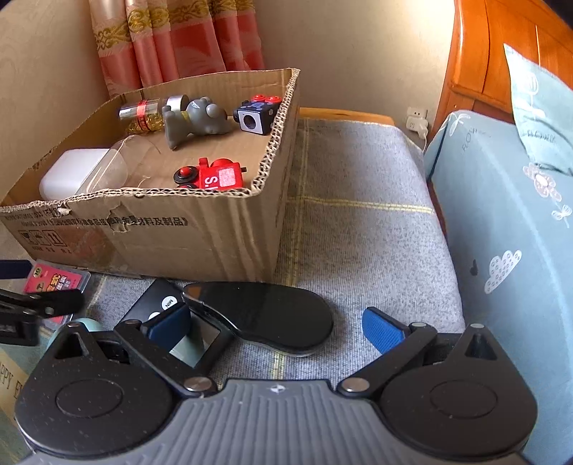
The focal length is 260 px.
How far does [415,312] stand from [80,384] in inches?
6.76

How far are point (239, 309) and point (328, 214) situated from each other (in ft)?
0.37

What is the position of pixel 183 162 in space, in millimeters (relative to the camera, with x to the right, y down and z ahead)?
(-93, -81, 245)

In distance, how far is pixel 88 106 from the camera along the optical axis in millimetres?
391

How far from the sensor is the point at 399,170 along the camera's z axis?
242 millimetres

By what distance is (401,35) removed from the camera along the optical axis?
636 mm

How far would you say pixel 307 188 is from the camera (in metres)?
0.23

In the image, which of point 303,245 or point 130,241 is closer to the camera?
point 130,241

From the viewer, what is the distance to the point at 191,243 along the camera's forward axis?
0.13 meters

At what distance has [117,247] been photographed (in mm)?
144

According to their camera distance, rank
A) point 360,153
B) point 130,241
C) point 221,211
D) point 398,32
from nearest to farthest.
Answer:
point 221,211 < point 130,241 < point 360,153 < point 398,32

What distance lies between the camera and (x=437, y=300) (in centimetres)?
15.2

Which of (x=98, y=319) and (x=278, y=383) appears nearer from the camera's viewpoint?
(x=278, y=383)

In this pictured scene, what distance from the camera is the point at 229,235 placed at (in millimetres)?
123

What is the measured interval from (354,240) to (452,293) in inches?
3.28

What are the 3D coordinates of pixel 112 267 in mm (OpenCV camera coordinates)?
(-119, 17, 166)

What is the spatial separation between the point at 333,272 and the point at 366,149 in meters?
0.17

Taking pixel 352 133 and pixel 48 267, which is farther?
pixel 352 133

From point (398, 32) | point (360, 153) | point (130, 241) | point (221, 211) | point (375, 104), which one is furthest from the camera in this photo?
point (375, 104)

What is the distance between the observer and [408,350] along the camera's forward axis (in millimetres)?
69

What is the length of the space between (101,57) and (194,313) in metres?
0.56

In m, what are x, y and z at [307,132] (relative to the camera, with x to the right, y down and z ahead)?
(0.037, -0.129, 0.290)

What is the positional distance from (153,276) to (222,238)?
7.8cm
